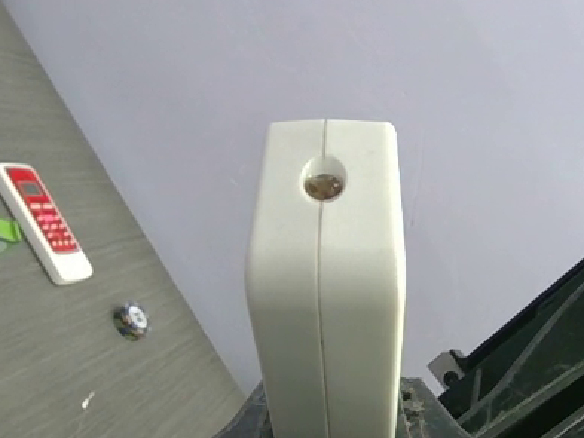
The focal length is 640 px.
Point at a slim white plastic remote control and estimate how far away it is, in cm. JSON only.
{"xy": [15, 178], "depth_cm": 63.4}
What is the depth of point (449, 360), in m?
0.233
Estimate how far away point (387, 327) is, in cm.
8.2
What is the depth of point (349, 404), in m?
0.094
